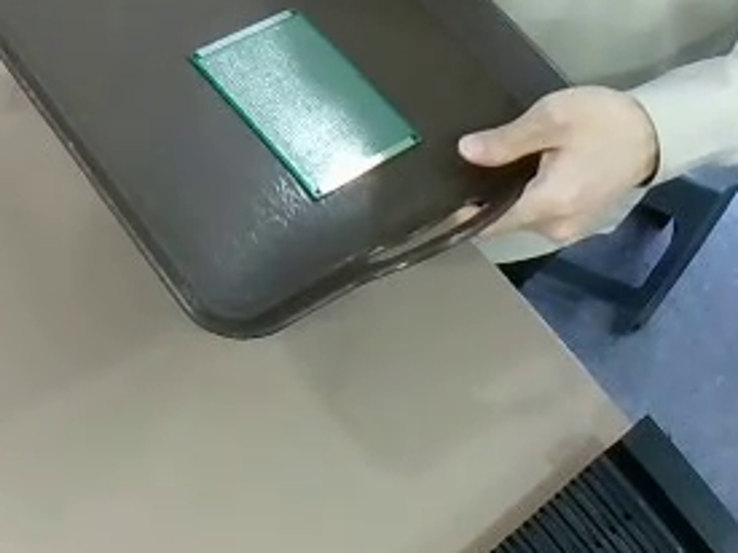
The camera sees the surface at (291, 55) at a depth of 58 centimeters.
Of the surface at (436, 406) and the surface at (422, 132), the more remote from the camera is the surface at (436, 406).
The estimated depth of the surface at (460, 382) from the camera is 68 centimeters.
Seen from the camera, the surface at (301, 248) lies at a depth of 51 centimeters.
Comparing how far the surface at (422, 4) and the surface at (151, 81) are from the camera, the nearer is the surface at (151, 81).
